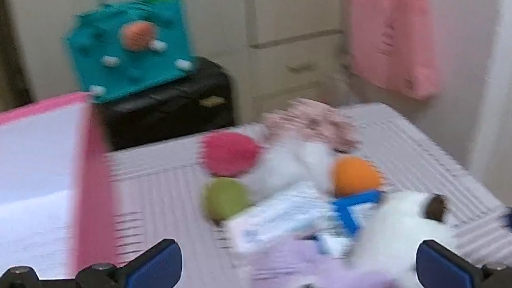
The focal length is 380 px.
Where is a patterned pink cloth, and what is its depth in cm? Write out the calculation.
Pixel: (309, 119)
Endpoints: (263, 117), (355, 129)
Apparent size = √((355 − 263)² + (129 − 117)²) = 93 px
True size ≈ 10.6 cm
Depth = focal length × true size / apparent size = 380 × 10.6 / 93 = 43.3 cm
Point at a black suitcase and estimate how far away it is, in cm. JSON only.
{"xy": [195, 103], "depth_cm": 94.0}
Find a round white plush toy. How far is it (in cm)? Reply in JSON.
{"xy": [405, 220], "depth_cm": 22.8}
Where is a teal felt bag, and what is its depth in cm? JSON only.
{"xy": [111, 71], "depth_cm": 82.5}
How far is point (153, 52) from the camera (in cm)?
85.6
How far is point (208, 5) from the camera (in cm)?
104.3
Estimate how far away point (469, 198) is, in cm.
36.4
